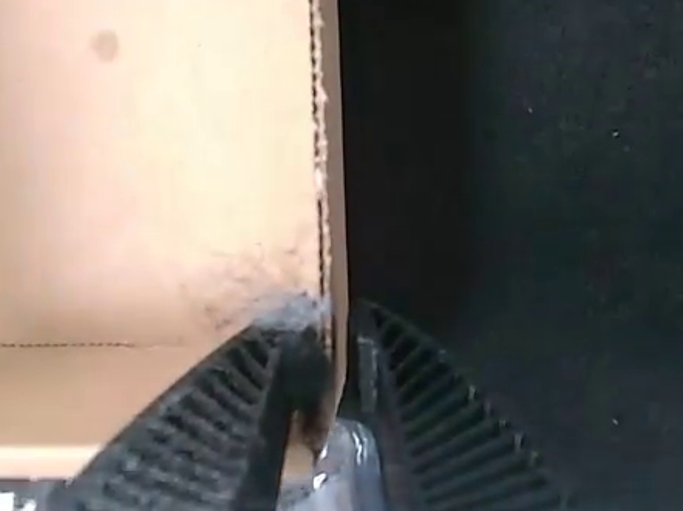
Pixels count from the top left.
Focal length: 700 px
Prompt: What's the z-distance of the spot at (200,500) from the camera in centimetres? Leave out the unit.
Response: 9.0

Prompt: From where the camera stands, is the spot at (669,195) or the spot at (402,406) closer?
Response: spot at (402,406)

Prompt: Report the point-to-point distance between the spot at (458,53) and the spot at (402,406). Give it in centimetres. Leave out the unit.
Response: 8.2

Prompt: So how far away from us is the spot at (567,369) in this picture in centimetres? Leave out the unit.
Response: 15.4

